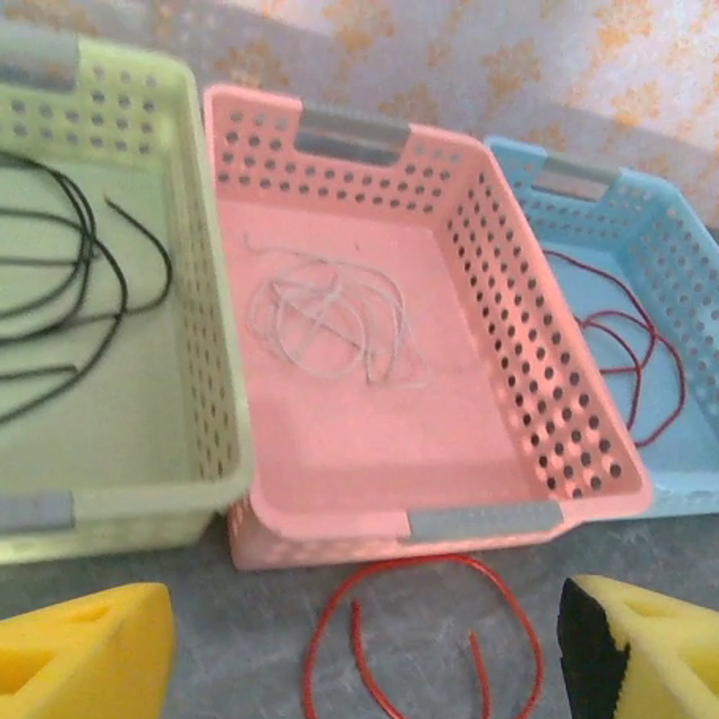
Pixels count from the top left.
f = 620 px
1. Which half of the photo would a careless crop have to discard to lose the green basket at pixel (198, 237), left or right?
Left.
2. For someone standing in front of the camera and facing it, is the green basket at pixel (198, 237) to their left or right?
Right.
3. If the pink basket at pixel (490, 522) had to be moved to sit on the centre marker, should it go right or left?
Left.
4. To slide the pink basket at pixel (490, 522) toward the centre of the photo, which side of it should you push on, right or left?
Right.
